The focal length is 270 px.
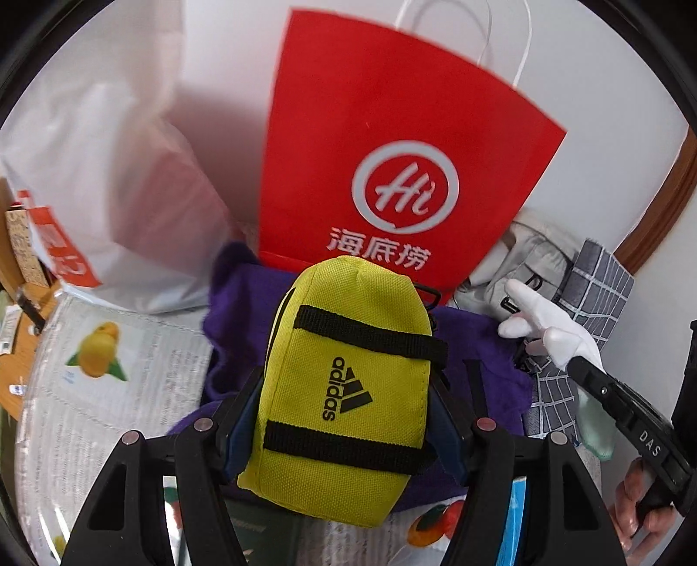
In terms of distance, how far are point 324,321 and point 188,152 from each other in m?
0.188

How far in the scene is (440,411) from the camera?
3.36 inches

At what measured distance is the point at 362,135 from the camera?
158 millimetres

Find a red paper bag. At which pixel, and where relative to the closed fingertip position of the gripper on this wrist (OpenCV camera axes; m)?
(392,144), offset (0.034, -0.145, 0.031)

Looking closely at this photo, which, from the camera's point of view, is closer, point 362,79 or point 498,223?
point 362,79

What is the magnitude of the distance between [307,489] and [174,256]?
192mm

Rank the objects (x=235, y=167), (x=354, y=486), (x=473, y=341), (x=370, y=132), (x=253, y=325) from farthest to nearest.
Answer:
(x=473, y=341) → (x=235, y=167) → (x=253, y=325) → (x=370, y=132) → (x=354, y=486)

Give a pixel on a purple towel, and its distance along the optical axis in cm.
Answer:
[244, 305], 24.8 cm

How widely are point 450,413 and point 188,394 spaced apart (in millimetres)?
222

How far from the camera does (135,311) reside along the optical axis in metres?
0.205

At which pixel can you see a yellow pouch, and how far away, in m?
[349,392], 0.092 m

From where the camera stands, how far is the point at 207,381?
0.180m

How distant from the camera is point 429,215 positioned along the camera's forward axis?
209 millimetres

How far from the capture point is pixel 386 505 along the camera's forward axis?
0.257 feet

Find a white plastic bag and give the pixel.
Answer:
[109,196]

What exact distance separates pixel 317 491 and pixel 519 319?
21.1 cm

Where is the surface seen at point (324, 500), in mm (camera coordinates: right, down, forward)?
(-7, 70, 76)

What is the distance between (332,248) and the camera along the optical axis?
24.4 cm

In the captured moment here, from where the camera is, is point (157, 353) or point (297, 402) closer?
point (297, 402)

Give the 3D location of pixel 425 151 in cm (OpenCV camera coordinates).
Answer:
(5.8, -10.8, 16.4)

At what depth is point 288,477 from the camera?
0.256 ft
